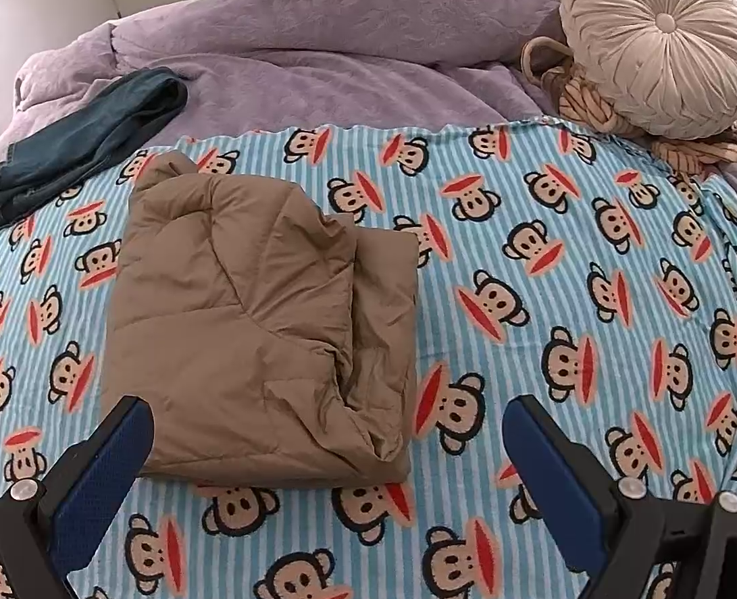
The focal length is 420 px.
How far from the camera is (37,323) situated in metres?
0.389

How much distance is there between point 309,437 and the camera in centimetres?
30.4

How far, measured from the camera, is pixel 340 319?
13.95 inches

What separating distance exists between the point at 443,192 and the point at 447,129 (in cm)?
12.5

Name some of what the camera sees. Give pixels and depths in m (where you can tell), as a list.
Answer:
- folded tan quilted jacket (264, 335): 0.338 m
- blue-striped monkey-print blanket (541, 308): 0.446 m
- round beige pleated cushion (662, 38)

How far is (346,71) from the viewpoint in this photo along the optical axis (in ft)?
2.157

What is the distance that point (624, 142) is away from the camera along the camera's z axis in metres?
0.598

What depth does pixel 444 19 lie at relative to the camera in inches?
23.10

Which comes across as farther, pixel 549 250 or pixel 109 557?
pixel 549 250

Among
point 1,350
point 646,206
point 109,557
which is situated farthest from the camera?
point 646,206

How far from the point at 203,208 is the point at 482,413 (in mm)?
341

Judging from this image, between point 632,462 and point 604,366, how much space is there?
0.113 m

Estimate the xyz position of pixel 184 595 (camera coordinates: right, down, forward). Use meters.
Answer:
(-0.156, 0.271, 0.276)

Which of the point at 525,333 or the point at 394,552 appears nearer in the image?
the point at 394,552

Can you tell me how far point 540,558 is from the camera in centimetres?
30.4

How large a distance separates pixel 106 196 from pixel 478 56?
65.6 cm

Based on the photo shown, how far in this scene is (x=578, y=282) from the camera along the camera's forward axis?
45.8 cm

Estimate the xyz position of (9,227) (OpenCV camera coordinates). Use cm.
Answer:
(-56.4, -11.0, 46.8)
